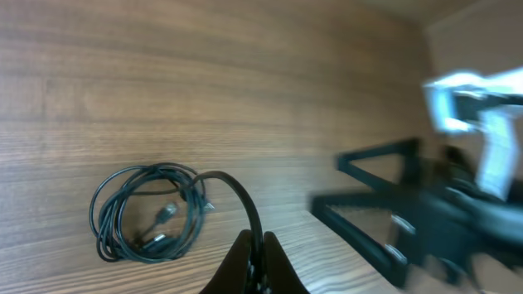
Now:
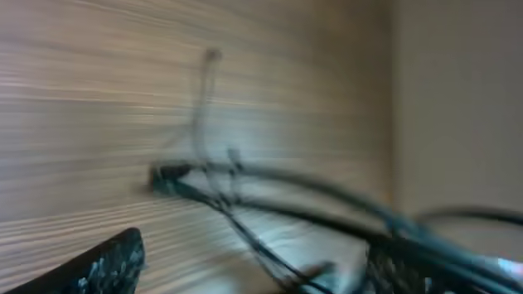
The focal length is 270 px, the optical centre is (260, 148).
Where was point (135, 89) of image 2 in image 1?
[174, 148]
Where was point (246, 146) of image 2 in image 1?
[281, 193]
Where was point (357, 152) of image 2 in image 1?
hidden
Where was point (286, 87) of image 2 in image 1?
[317, 132]
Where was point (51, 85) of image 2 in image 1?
[107, 153]
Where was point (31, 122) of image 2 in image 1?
[90, 185]
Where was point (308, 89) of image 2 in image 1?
[341, 132]
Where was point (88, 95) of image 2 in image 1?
[135, 158]
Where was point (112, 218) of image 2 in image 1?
[155, 270]
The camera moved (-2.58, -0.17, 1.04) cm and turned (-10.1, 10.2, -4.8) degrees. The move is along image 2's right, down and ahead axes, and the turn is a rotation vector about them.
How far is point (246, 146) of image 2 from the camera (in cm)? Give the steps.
In image 1: (281, 193)
Lens distortion: small
Corrected for the turn = (281, 193) rotated by (10.1, -10.2, 4.8) degrees = (231, 145)
Shift in x = 231 - 246 = -15 px
Pixels from centre = 231 - 260 = -29 px
Depth = (focal length × move right - pixels from centre × move ahead) / shift = (270 × (-2.58) - (-29) × 1.04) / (-15) = (-696.6 - (-30.16)) / (-15) = -666.44 / (-15) = 44.4 cm
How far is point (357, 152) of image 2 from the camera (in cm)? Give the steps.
In image 1: hidden, so can't triangulate
Depth by eye ≈ 68.6 cm
